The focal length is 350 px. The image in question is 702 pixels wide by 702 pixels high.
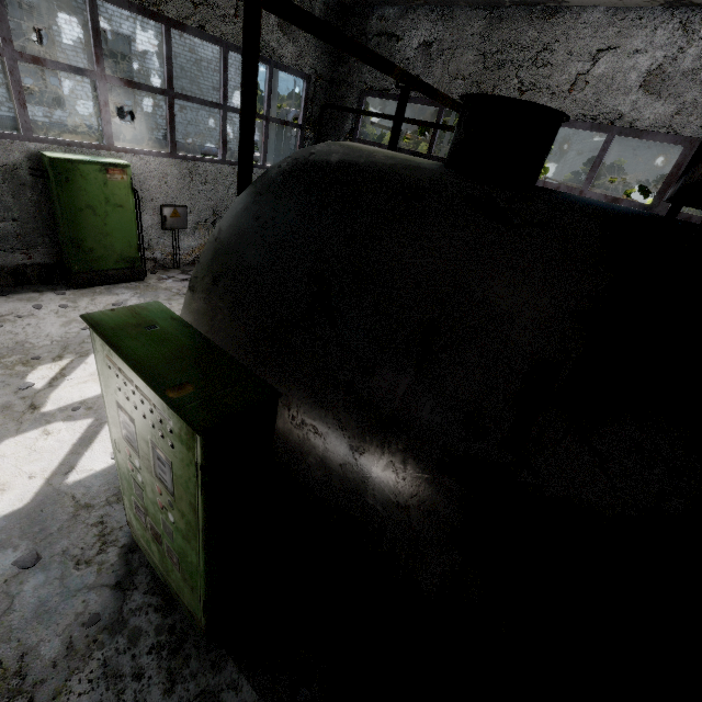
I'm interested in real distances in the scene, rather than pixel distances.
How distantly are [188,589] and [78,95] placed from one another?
3286 cm

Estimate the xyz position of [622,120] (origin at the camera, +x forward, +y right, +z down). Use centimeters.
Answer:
(699, 541, -460)

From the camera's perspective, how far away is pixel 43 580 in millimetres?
3045

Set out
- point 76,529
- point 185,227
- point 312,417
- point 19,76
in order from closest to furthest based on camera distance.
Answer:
point 312,417 → point 76,529 → point 19,76 → point 185,227

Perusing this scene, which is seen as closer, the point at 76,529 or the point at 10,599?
the point at 10,599

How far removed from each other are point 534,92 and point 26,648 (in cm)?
1143

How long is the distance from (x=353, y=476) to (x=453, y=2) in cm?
1082

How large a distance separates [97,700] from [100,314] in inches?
109

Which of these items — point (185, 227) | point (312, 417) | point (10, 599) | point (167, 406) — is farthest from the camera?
point (185, 227)

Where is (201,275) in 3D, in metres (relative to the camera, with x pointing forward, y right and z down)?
(2.65, -1.13, -0.57)

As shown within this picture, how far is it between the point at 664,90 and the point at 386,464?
9.14 m

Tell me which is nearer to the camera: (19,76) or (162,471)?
(162,471)

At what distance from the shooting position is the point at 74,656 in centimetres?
269

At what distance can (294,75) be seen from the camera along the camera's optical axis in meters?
9.47

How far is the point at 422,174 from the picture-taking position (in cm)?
250

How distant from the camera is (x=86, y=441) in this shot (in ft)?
14.1

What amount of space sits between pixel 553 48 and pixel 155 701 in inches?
454

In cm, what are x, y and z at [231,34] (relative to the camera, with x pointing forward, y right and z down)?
(785, -266, -708)

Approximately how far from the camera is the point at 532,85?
770 centimetres

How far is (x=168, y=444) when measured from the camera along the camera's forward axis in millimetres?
2006

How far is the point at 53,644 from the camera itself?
107 inches

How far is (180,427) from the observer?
182 centimetres

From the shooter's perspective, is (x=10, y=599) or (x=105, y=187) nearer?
(x=10, y=599)
